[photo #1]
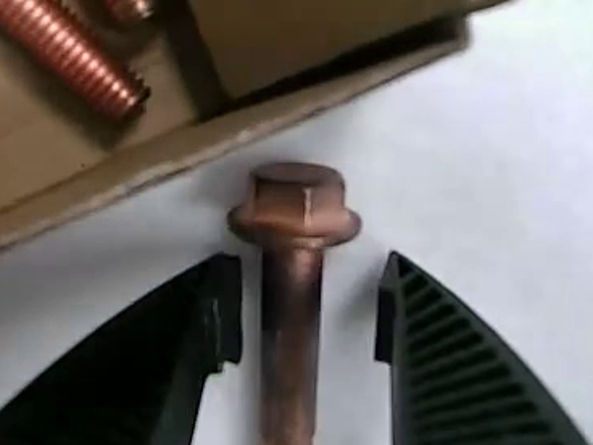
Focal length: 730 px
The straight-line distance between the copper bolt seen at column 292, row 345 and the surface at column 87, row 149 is 5 centimeters.
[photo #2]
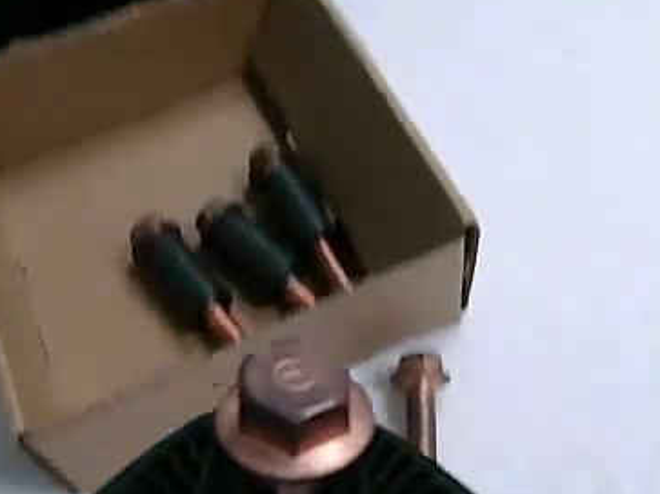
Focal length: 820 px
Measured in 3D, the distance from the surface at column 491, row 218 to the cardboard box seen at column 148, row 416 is 16 centimeters.
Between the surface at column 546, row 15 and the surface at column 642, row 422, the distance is 20 centimeters.
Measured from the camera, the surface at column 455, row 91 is 37 centimeters away.
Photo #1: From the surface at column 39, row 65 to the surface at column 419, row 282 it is 7 centimeters.
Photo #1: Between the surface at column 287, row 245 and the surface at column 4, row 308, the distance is 6 centimeters.
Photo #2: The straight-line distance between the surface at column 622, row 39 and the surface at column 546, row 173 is 8 centimeters.
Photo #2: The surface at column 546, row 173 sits 34 centimeters from the camera.
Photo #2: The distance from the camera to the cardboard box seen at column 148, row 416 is 26 centimeters.
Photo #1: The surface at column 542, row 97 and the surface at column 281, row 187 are 5 centimeters apart.
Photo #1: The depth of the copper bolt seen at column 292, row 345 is 13 centimeters.
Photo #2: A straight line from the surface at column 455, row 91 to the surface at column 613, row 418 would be 16 centimeters long.
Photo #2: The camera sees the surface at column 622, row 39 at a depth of 38 centimeters.
